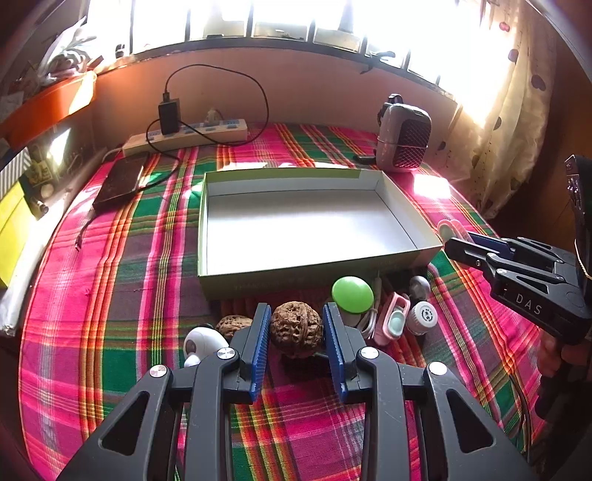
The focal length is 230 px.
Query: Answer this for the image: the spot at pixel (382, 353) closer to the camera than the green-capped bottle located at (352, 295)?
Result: yes
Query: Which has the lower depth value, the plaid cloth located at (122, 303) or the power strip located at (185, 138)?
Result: It's the plaid cloth.
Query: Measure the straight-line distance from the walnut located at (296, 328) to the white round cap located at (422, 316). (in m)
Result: Best guess: 0.131 m.
